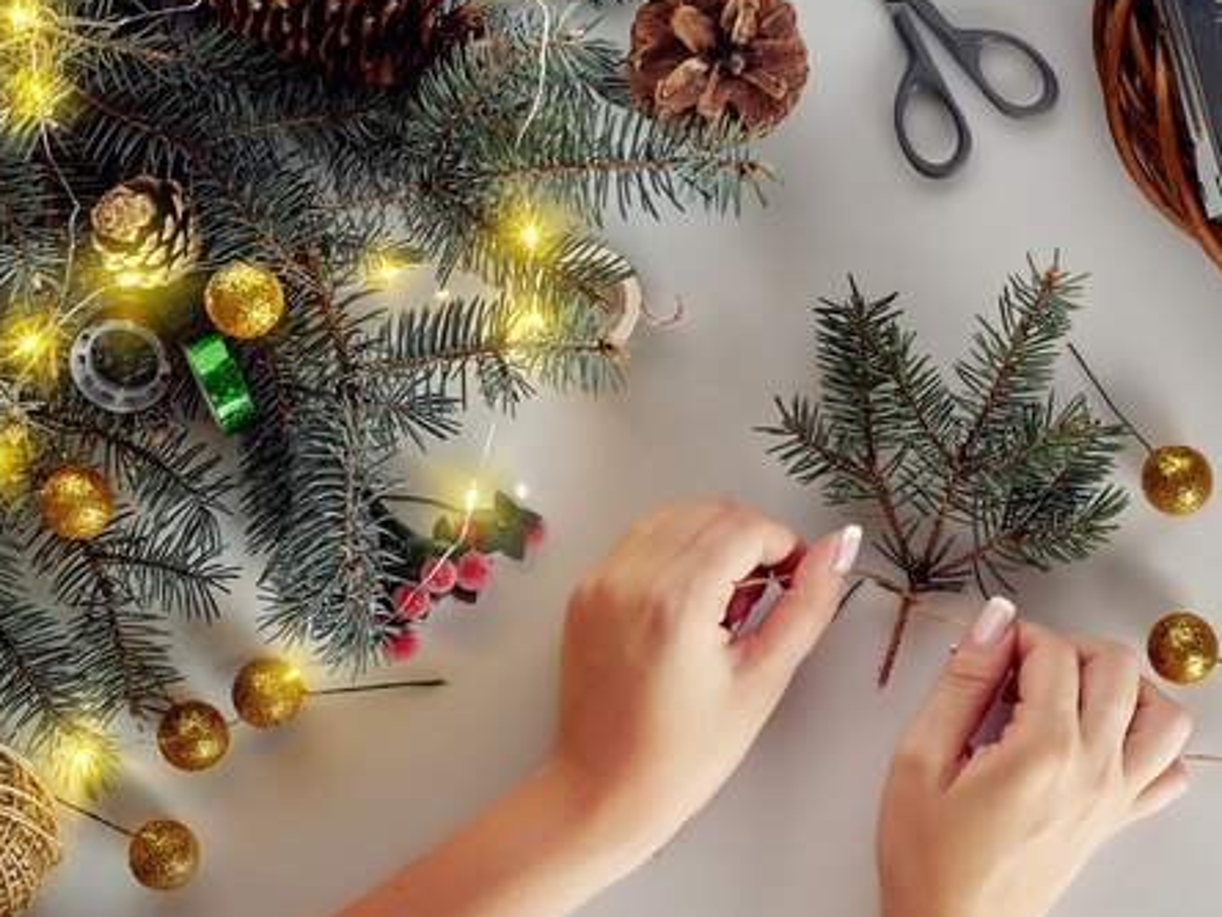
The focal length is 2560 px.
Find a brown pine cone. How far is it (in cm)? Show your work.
Position in the image: (716, 50)
Opposite edges: (631, 42), (807, 61)
Span in the image = sqrt((807 - 631)**2 + (61 - 42)**2) = 177 px
Real span ~ 6.5 cm
Depth = focal length * real span / span in the image = 2560 * 6.5 / 177 = 94.0 cm
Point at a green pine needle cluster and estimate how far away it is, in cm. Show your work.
Position in the image: (953, 444)
Opposite edges: (821, 378), (1113, 516)
Span in the image = sqrt((1113 - 821)**2 + (516 - 378)**2) = 323 px
Real span ~ 12.6 cm
Depth = focal length * real span / span in the image = 2560 * 12.6 / 323 = 99.9 cm
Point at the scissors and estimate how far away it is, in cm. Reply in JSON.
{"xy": [926, 12], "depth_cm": 104.1}
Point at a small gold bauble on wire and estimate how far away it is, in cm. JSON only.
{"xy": [1201, 654], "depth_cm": 99.1}
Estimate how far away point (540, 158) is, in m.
0.94
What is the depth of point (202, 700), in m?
1.04
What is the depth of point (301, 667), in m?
1.04
